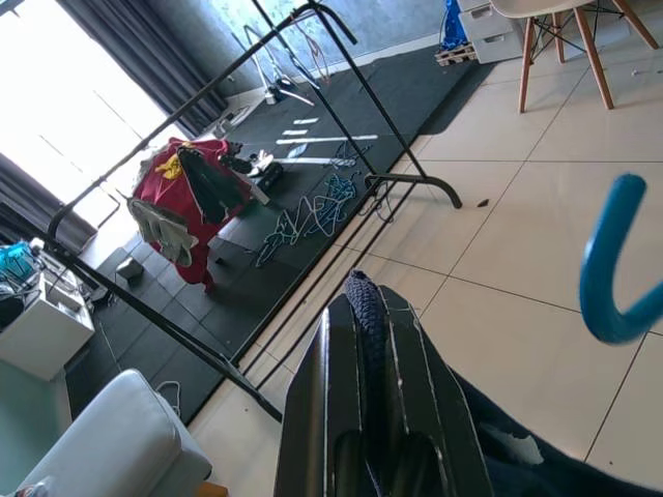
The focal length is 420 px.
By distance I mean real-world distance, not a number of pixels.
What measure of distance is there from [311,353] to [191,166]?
1102 mm

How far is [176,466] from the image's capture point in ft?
3.652

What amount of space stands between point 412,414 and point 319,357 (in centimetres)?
2.0

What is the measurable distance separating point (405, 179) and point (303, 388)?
65.91 inches

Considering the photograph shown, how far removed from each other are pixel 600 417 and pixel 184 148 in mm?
1182

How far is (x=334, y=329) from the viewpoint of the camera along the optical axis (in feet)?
0.267

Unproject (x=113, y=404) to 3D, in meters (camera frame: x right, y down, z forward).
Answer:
(-0.678, 0.484, 1.277)

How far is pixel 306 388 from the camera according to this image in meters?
0.074

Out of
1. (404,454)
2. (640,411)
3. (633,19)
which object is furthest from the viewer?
(633,19)

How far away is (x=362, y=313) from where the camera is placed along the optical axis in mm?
88

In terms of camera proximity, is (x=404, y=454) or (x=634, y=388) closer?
(x=404, y=454)

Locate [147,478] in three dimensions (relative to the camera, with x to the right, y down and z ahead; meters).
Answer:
(-0.473, 0.588, 1.053)

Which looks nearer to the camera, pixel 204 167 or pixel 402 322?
pixel 402 322

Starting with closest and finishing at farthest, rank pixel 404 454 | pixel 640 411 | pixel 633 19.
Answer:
1. pixel 404 454
2. pixel 640 411
3. pixel 633 19

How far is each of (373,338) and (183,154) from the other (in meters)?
1.131

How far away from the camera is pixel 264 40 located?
127.4 centimetres

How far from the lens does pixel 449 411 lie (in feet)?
0.225

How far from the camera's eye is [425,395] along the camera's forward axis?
0.070 m

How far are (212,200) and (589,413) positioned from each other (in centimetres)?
102.6

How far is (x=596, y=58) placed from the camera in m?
1.309

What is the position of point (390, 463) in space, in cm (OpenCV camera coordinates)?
(0.9, 3.5, 6.7)

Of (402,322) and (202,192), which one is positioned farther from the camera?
(202,192)

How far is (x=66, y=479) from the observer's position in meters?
1.136
